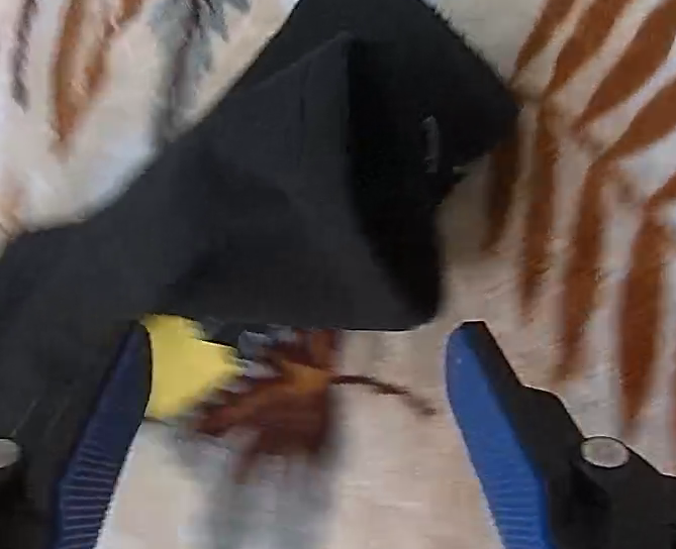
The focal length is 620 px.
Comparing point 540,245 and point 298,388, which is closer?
point 540,245

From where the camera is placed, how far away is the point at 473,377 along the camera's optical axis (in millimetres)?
105

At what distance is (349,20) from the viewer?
0.642ft

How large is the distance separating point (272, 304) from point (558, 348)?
9.2 centimetres

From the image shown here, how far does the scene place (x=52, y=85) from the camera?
0.37m

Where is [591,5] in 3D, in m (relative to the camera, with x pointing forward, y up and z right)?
(0.154, 0.073, 0.074)

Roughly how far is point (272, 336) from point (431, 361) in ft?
0.23

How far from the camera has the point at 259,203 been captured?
193 mm

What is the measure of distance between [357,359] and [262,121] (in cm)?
8.5

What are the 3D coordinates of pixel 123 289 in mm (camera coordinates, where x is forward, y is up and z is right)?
(252, -8, -90)

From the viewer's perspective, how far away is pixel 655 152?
0.14 m

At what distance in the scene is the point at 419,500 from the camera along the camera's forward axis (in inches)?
7.28

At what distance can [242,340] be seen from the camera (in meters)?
0.24

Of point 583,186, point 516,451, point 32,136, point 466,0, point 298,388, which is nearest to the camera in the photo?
point 516,451

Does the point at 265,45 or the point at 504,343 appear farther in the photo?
the point at 265,45

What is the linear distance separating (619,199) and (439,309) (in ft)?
0.20

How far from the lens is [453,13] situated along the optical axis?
0.600 ft

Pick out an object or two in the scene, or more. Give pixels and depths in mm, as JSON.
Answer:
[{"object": "pants", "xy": [304, 183], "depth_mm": 163}, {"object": "yellow tag", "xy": [184, 368], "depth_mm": 258}]
